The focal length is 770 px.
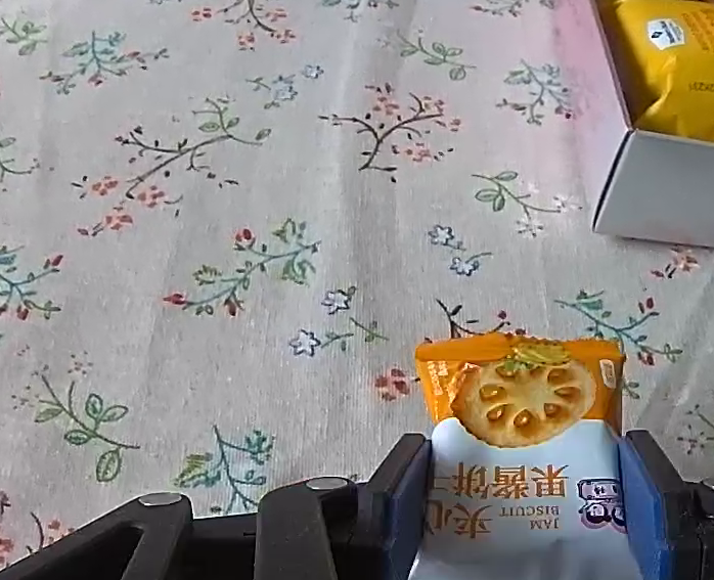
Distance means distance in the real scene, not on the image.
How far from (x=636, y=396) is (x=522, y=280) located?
0.180 feet

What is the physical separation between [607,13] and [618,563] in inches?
9.72

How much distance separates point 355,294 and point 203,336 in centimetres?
5.0

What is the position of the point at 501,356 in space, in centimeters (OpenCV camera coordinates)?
(2.8, 1.3, 14.6)

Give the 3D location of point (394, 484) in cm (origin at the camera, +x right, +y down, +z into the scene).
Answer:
(0.5, 2.9, 11.4)

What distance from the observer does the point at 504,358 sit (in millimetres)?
145

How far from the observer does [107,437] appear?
8.14 inches

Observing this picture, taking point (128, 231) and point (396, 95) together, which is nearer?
point (128, 231)

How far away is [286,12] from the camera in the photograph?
1.131 ft

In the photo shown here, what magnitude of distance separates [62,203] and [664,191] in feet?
0.69

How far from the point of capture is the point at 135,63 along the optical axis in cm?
31.6

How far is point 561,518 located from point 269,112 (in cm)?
21.7

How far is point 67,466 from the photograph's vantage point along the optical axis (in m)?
0.20

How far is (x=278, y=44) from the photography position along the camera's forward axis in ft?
1.08

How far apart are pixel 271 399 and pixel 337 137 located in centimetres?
11.4

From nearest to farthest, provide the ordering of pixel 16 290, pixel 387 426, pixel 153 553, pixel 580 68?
1. pixel 153 553
2. pixel 387 426
3. pixel 16 290
4. pixel 580 68

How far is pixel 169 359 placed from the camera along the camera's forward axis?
8.84 inches

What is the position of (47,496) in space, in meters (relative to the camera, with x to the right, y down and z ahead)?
(-0.088, 0.056, 0.195)

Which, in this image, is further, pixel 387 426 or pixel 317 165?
pixel 317 165

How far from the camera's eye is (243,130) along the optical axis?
290 mm

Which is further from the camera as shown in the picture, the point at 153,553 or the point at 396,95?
the point at 396,95

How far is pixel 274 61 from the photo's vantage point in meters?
0.32

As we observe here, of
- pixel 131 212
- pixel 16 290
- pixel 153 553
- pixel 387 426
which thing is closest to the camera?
pixel 153 553
